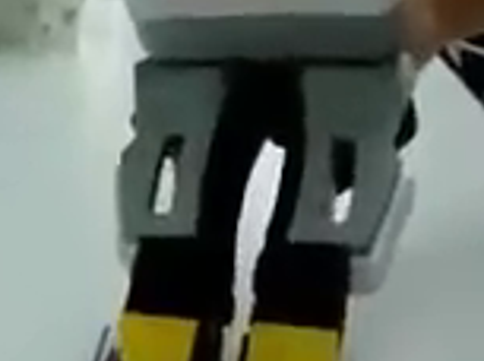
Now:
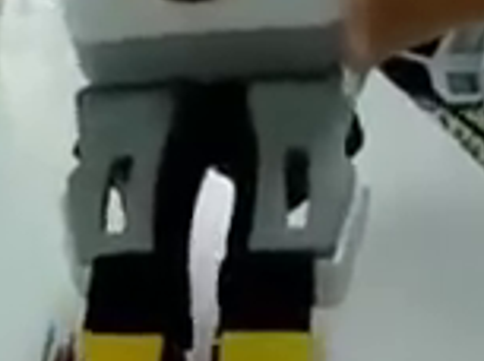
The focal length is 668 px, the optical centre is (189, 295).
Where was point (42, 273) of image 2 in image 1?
[104, 268]
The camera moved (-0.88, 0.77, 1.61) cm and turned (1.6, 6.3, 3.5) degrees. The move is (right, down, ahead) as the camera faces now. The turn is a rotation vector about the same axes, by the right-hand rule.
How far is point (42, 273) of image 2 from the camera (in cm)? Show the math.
Match in image 1: (104, 268)
Lens distortion: small
With the camera's turn undone = (104, 268) rotated by (-1.6, -6.3, -3.5) degrees = (27, 294)
Parallax in y = 294 - 273 = 21 px
Pixels from centre = 294 - 295 = -1 px
Depth = (focal length · move down - pixels from centre · move ahead) / parallax = (668 · 0.77 - (-1) · 1.61) / 21 = (514.36 - (-1.61)) / 21 = 515.97 / 21 = 24.6 cm
